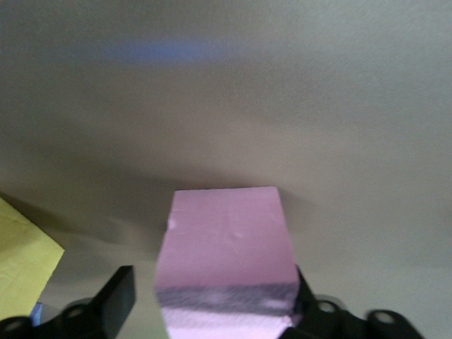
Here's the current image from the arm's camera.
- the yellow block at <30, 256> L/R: left
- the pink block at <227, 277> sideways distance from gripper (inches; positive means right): 0.4
